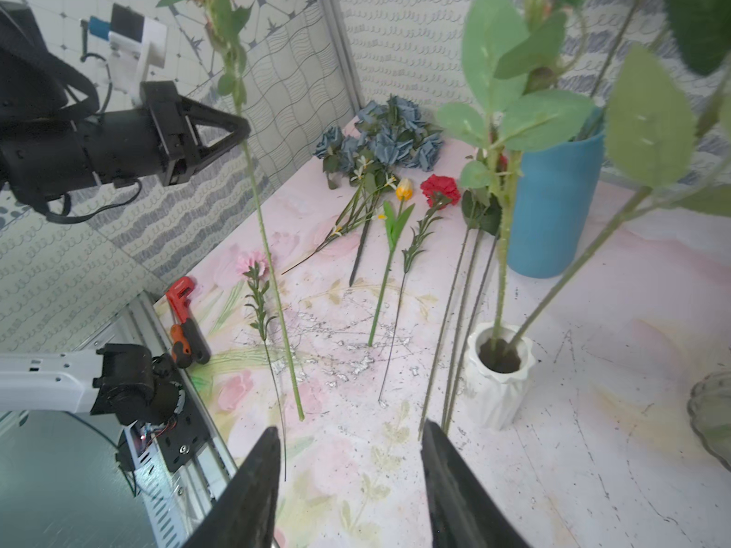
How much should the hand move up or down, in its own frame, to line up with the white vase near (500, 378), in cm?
down: 10.0 centimetres

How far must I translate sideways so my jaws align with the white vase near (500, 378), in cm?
right: 12.2 centimetres

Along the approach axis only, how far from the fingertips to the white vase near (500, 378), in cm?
about 12.4 centimetres

